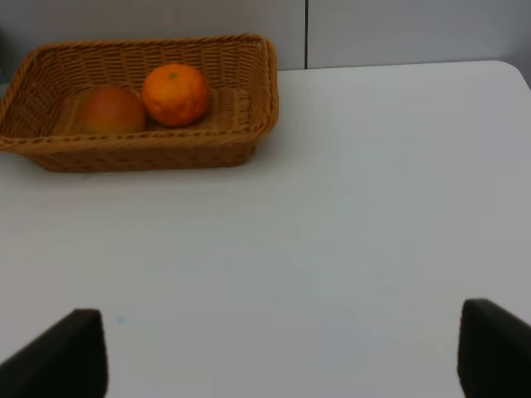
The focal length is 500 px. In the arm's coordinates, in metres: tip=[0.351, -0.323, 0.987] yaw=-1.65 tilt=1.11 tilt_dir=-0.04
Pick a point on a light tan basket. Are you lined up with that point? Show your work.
Light tan basket: at (50, 153)
Going straight down, the gripper lands: below the picture
Gap right in the picture ≈ -0.227 m
Gap up in the picture ≈ 0.302 m
Picture right, in the arm's axes = (cos(yaw), sin(yaw)) = (cos(-1.65), sin(-1.65)) = (-0.079, -0.997)
Picture up, in the arm's axes = (-sin(yaw), cos(yaw)) = (0.997, -0.079)
Move = gap right × picture right + gap up × picture up = -0.227 × (-0.079, -0.997) + 0.302 × (0.997, -0.079) = (0.319, 0.202) m
New position = tip + move = (0.351, -0.323) + (0.319, 0.202) = (0.670, -0.121) m
Length of the move = √(0.319² + 0.202²) = 0.378 m
Lined up (within 0.02 m)? 0.378 ≥ 0.02, so no
